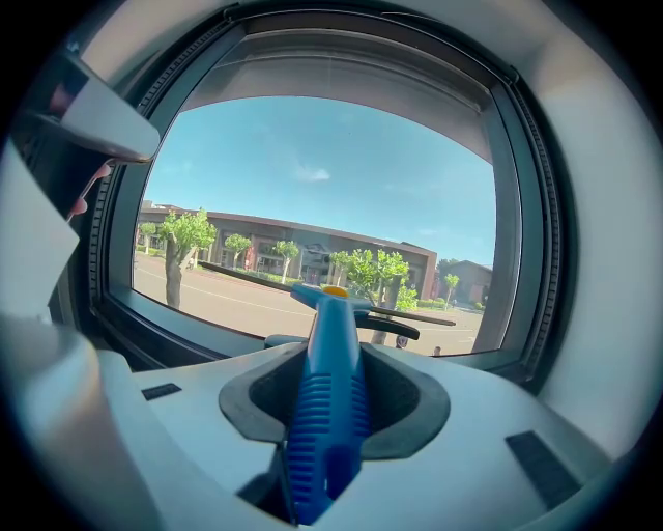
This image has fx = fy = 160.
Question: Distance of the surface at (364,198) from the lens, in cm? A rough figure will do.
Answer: Approximately 100 centimeters

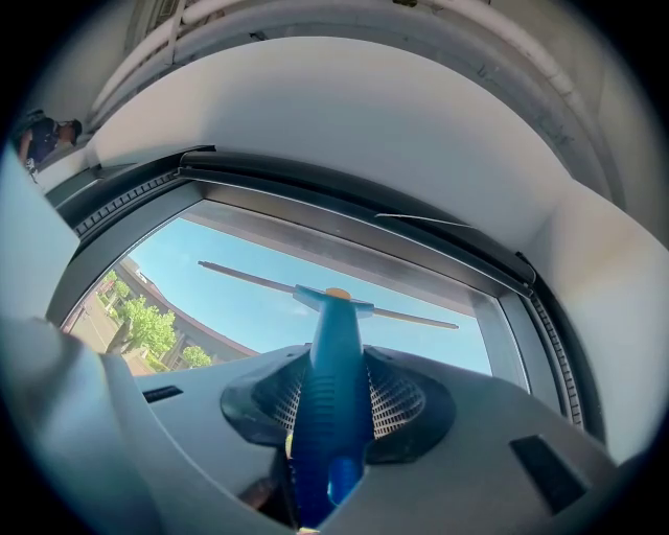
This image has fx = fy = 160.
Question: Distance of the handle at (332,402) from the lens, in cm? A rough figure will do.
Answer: Approximately 7 centimeters

